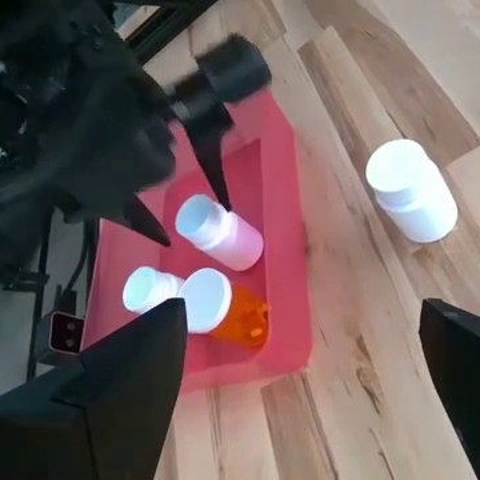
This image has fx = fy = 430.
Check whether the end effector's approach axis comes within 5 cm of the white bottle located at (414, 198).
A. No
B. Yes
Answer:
A
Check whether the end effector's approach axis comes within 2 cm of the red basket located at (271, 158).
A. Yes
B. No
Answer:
A
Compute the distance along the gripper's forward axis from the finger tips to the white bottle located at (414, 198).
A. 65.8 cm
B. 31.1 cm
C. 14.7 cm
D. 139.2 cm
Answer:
C
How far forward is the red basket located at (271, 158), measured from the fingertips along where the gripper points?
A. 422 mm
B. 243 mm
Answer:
B
